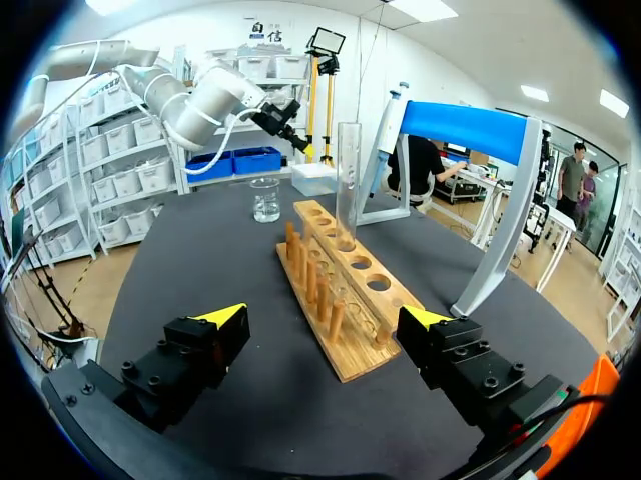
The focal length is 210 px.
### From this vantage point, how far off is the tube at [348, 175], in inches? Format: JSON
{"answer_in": 6.9}

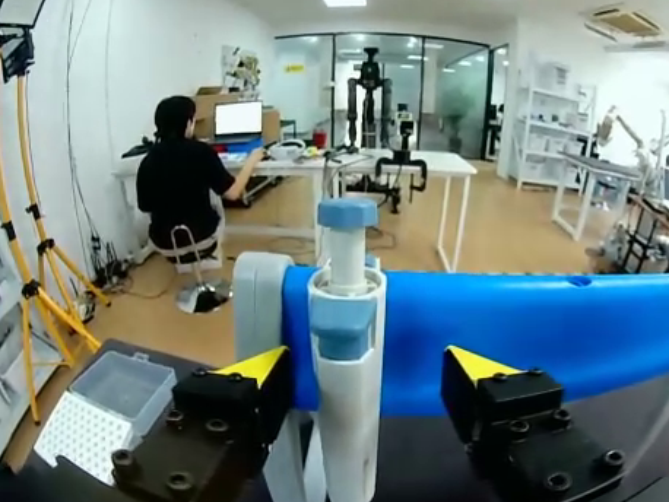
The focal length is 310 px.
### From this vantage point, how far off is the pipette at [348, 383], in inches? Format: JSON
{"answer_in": 3.6}

